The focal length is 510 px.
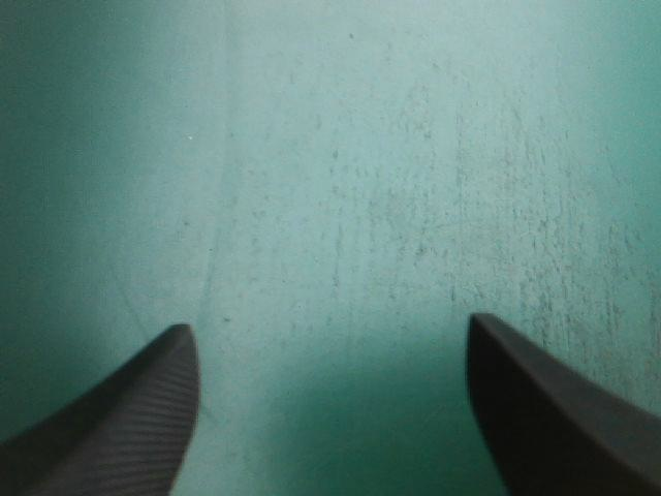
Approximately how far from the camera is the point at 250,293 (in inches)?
10.22

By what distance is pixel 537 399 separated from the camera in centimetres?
8.6

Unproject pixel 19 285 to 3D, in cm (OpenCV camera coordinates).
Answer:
(-12.9, 2.6, 21.6)

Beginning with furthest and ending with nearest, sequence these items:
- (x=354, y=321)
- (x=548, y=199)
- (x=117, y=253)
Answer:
1. (x=548, y=199)
2. (x=354, y=321)
3. (x=117, y=253)

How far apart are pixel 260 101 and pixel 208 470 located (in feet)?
0.623

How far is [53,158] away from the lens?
234mm

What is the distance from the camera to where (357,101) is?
0.321 meters

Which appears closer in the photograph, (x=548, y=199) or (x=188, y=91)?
(x=188, y=91)

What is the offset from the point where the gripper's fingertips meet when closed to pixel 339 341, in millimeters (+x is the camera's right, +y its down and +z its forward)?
(5, 33, 155)

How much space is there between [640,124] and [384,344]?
0.338 metres

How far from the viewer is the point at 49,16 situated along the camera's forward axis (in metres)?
0.248

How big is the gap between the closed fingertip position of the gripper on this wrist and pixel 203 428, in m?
0.143

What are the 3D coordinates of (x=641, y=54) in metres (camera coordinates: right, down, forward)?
(0.298, -0.160, 0.488)

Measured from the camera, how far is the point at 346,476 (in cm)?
25.9

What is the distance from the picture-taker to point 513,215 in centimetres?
35.9

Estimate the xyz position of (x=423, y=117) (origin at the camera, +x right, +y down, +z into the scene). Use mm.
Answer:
(65, -71, 343)

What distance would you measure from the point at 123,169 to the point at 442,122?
0.687ft

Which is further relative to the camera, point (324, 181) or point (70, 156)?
point (324, 181)

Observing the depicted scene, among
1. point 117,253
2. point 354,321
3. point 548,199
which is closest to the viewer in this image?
point 117,253

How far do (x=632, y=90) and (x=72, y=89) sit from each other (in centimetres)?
45.7

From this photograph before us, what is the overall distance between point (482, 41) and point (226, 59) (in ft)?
0.680

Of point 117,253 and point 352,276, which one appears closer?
point 117,253

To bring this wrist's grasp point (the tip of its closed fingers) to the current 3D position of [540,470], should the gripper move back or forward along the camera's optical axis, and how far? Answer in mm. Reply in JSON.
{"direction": "back", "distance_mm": 34}

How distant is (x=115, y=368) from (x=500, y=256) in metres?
0.244

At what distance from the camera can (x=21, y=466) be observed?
0.066 meters

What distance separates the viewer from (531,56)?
41.2cm

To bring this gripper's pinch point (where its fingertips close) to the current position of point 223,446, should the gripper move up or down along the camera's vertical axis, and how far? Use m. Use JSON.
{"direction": "down", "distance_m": 0.072}
